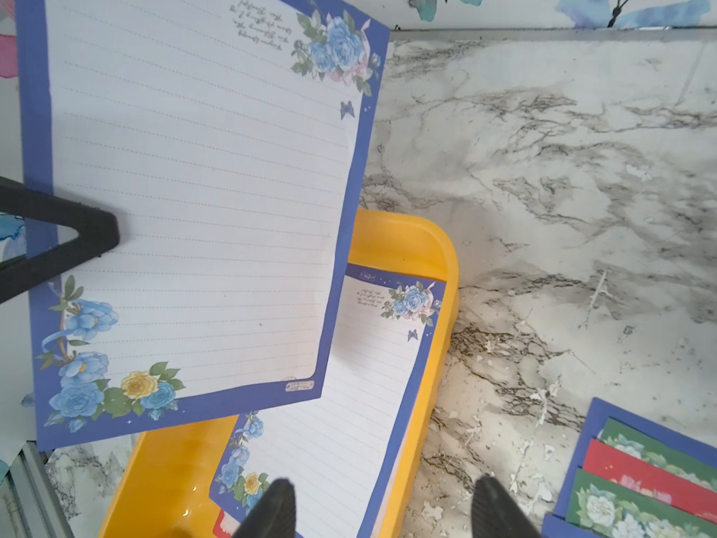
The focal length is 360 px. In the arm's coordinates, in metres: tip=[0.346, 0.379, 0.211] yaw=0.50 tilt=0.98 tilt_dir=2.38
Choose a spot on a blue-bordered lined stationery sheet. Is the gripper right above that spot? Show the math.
Blue-bordered lined stationery sheet: at (201, 87)
Where the gripper would land: (487, 490)
Error right in the image ≈ -0.066 m
Error up in the image ≈ 0.143 m
Image right, in the arm's axes = (cos(yaw), sin(yaw)) = (cos(0.50), sin(0.50)) = (0.878, 0.479)
Image up, in the arm's axes = (-sin(yaw), cos(yaw)) = (-0.479, 0.878)
Move = error right × image right + error up × image up = -0.066 × (0.878, 0.479) + 0.143 × (-0.479, 0.878) = (-0.126, 0.094) m
New position = tip + move = (0.346, 0.379) + (-0.126, 0.094) = (0.220, 0.473) m
Distance to move = √((-0.126)² + 0.094²) = 0.157 m
Lined up (within 0.02 m)? 0.157 ≥ 0.02, so no
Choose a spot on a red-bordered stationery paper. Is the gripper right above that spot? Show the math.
Red-bordered stationery paper: at (612, 464)
Where the gripper would land: (487, 490)
Error right in the image ≈ 0.081 m
Error up in the image ≈ 0.015 m
Image right, in the arm's axes = (cos(yaw), sin(yaw)) = (cos(0.50), sin(0.50)) = (0.878, 0.479)
Image up, in the arm's axes = (-sin(yaw), cos(yaw)) = (-0.479, 0.878)
Move = error right × image right + error up × image up = 0.081 × (0.878, 0.479) + 0.015 × (-0.479, 0.878) = (0.064, 0.052) m
New position = tip + move = (0.346, 0.379) + (0.064, 0.052) = (0.410, 0.431) m
Distance to move = √(0.064² + 0.052²) = 0.082 m
Lined up (within 0.02 m)? 0.082 ≥ 0.02, so no
